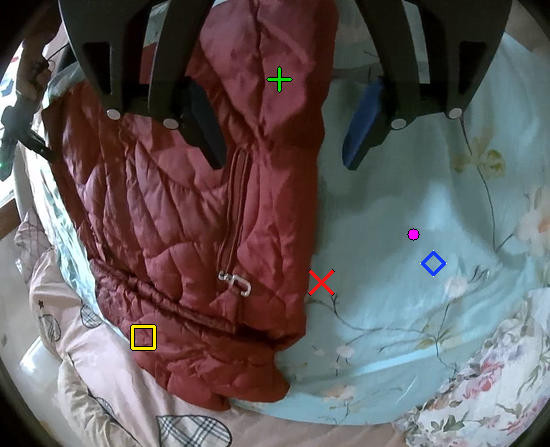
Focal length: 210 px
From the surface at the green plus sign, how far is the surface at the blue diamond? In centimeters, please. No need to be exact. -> About 20 cm apart.
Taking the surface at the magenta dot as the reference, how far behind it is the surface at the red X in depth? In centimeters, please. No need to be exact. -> I'd say 5 cm.
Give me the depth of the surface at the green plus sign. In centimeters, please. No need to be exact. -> Somewhere near 10 cm.
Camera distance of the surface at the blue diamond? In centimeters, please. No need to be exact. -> 17 cm or so.
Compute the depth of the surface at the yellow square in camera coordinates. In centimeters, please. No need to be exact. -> It's about 25 cm away.
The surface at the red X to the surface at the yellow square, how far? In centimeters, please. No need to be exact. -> Roughly 30 cm.
